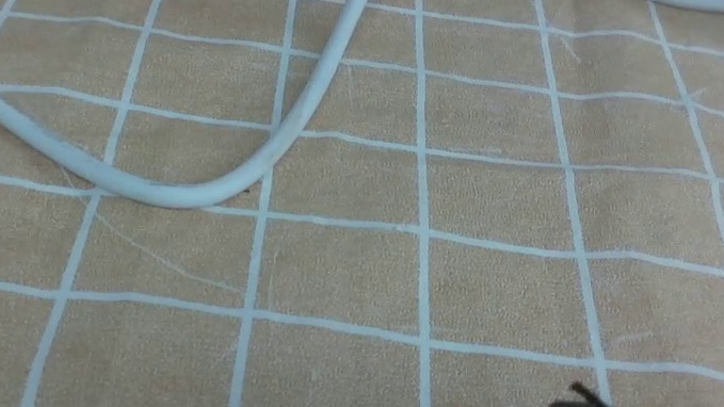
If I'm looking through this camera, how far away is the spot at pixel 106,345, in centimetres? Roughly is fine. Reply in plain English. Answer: The camera is separated from the spot at pixel 106,345 by 23 cm.
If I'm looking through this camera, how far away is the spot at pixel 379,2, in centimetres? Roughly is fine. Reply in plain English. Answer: The camera is separated from the spot at pixel 379,2 by 37 cm.
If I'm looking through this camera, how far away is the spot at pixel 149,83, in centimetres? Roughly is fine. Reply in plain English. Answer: The camera is separated from the spot at pixel 149,83 by 30 cm.
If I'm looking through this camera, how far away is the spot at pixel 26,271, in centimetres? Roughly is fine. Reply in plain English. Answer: The camera is separated from the spot at pixel 26,271 by 24 cm.
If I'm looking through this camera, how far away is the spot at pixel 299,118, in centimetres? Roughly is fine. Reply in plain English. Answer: The camera is separated from the spot at pixel 299,118 by 30 cm.
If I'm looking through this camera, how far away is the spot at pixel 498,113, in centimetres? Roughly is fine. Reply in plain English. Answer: The camera is separated from the spot at pixel 498,113 by 34 cm.
